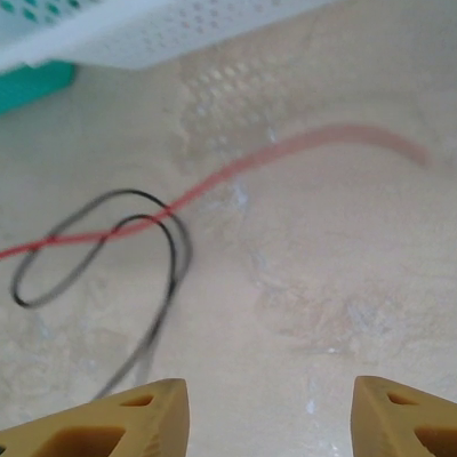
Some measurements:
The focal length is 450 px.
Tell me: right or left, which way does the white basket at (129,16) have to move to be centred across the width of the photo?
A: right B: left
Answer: A
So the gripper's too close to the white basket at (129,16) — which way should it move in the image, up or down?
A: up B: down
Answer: B
